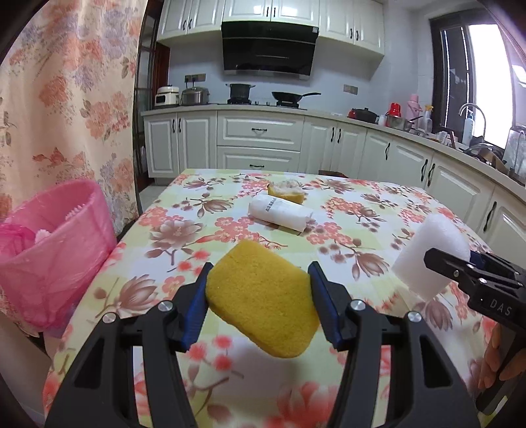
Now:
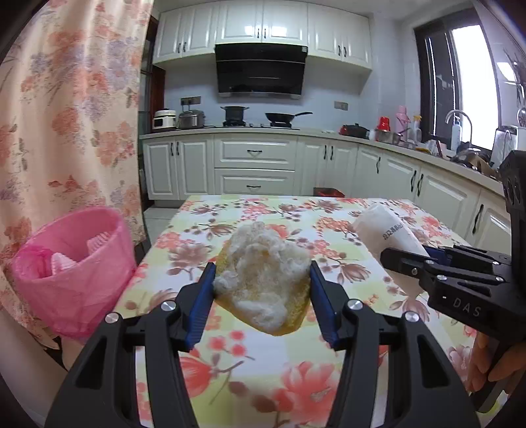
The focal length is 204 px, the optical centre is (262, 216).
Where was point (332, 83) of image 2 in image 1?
[343, 66]
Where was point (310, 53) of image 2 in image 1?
[320, 34]
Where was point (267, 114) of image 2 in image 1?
[273, 93]
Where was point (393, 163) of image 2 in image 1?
[403, 150]
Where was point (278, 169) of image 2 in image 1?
[283, 149]
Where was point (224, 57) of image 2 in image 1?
[231, 35]
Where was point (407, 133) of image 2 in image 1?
[418, 121]
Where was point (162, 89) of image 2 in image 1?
[166, 66]
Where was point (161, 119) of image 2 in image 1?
[164, 96]
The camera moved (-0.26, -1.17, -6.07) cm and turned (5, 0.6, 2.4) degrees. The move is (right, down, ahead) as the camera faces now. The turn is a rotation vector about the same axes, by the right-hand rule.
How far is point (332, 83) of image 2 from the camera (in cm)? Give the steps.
Same point in image 1: (343, 66)
Lens distortion: too large to triangulate
Estimated depth: about 186.1 cm
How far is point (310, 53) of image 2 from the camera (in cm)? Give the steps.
Same point in image 1: (320, 34)
Lens distortion: too large to triangulate
Estimated depth: about 146.6 cm
